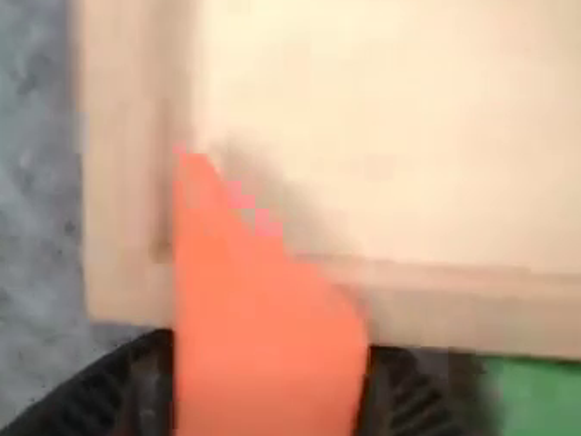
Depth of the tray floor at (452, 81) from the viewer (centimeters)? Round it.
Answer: Maybe 11 centimeters.
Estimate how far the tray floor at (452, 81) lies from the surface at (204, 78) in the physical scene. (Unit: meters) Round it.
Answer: Looks like 0.03 meters.
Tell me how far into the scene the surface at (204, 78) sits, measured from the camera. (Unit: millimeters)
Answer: That's 109 millimeters.
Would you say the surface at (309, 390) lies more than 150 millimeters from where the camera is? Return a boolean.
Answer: false
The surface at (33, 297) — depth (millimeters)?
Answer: Maybe 121 millimeters.
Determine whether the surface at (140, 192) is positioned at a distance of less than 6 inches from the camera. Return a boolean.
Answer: true
